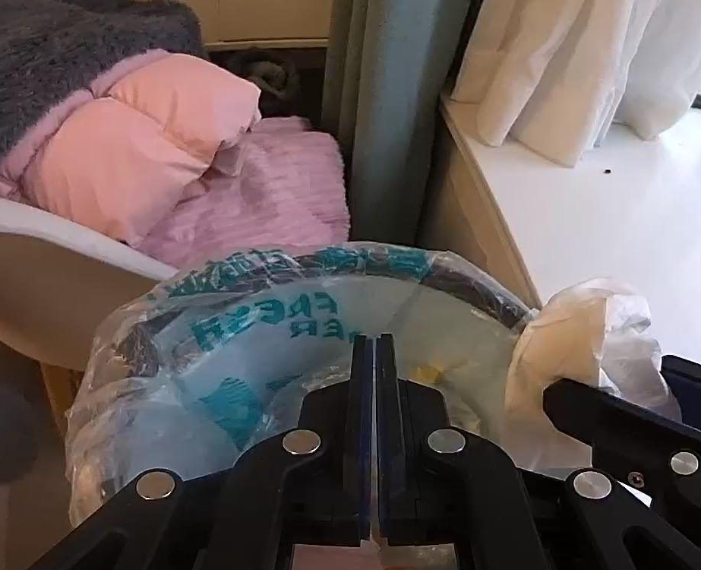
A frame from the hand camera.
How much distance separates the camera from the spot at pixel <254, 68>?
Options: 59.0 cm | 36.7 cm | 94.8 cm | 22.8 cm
59.0 cm
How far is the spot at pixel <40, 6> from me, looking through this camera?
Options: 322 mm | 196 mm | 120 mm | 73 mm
322 mm
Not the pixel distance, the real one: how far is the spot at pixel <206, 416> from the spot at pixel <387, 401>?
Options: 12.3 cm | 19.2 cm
19.2 cm
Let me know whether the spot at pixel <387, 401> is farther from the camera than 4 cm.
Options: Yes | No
Yes
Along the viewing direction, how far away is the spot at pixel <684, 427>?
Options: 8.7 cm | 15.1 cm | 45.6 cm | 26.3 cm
8.7 cm
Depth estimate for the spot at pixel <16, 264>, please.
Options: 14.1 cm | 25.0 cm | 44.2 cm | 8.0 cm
25.0 cm
